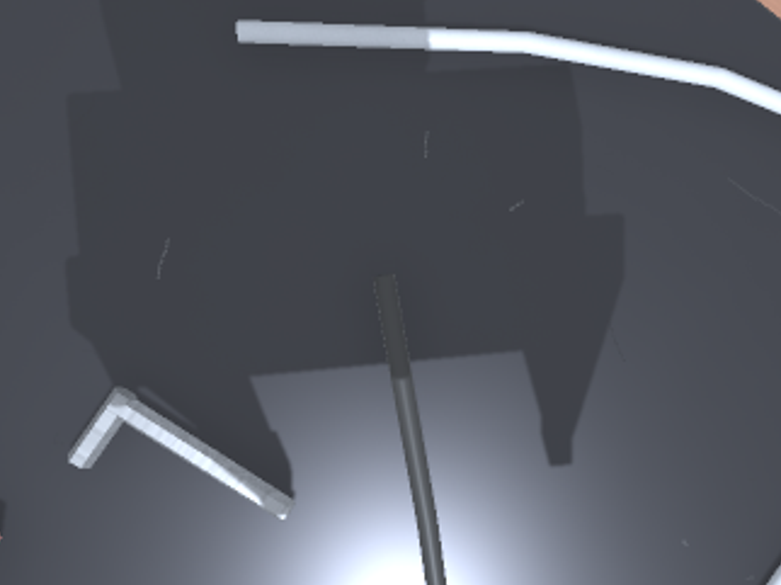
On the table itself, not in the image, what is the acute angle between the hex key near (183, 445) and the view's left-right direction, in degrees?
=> 35°
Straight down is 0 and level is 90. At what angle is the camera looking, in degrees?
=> 4°
